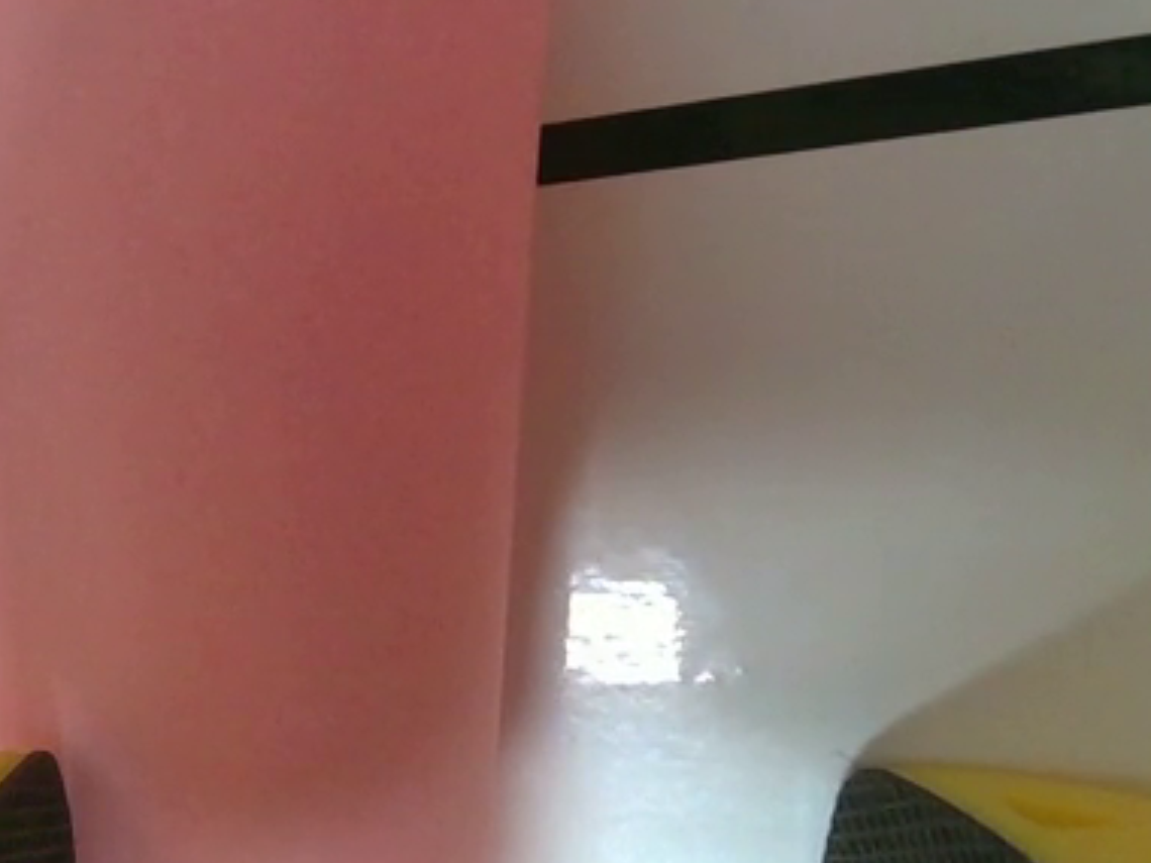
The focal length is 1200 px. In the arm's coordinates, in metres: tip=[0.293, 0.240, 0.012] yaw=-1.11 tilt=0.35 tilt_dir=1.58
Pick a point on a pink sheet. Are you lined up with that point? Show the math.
Pink sheet: at (53, 1)
Spot straight below the gripper: (480, 785)
Offset right in the picture ~ -0.028 m
Offset up in the picture ~ 0.060 m
Picture right, in the arm's axes = (cos(yaw), sin(yaw)) = (cos(-1.11), sin(-1.11)) = (0.445, -0.896)
Picture up, in the arm's axes = (-sin(yaw), cos(yaw)) = (0.896, 0.445)
Move = offset right * picture right + offset up * picture up = -0.028 * (0.445, -0.896) + 0.060 * (0.896, 0.445) = (0.041, 0.052) m
Target = tip + move = (0.293, 0.240) + (0.041, 0.052) = (0.334, 0.292) m
Distance to move = sqrt(0.041**2 + 0.052**2) = 0.066 m
Lined up (within 0.02 m)? 0.066 >= 0.02, so no
